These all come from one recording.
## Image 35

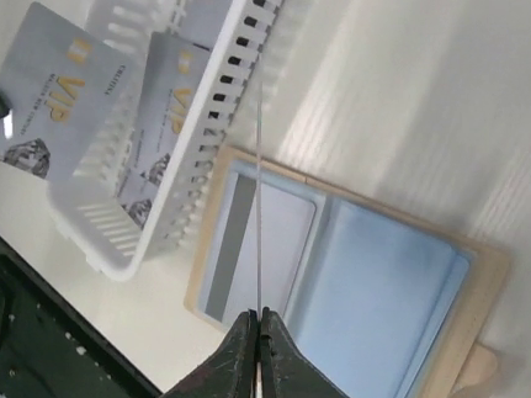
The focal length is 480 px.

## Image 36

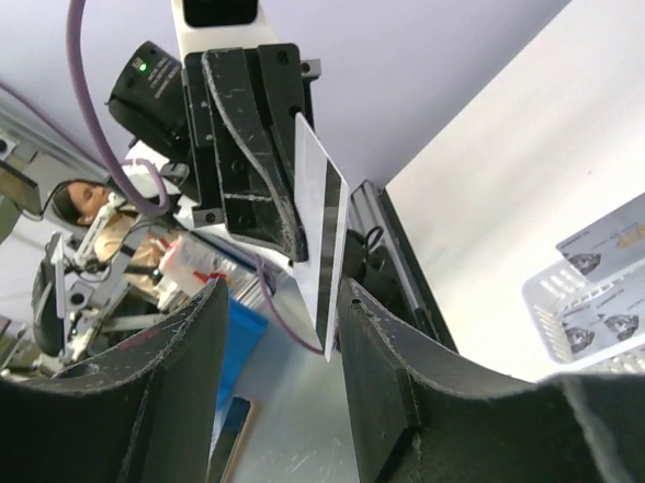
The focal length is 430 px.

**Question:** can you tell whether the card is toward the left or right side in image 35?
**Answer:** left

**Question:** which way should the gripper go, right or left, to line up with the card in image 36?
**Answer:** right

